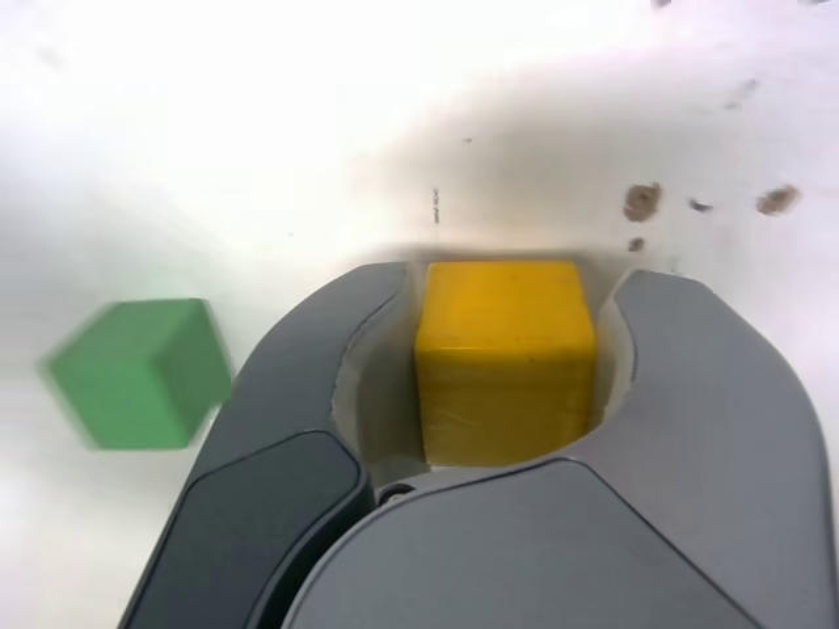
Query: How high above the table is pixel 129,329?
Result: Its height is 0.8 inches.
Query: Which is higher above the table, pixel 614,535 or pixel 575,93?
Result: It's pixel 614,535.
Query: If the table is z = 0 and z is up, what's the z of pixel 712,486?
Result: Its height is 4.7 inches.
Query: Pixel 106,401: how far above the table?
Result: Its height is 1.6 inches.
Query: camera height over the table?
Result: It's 6.4 inches up.
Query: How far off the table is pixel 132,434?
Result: Its height is 1.6 inches.
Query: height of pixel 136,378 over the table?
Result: It's 1.6 inches up.
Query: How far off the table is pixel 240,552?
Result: Its height is 5.0 inches.
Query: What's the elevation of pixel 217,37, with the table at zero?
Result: It's 0.0 inches up.
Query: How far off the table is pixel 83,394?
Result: It's 1.6 inches up.
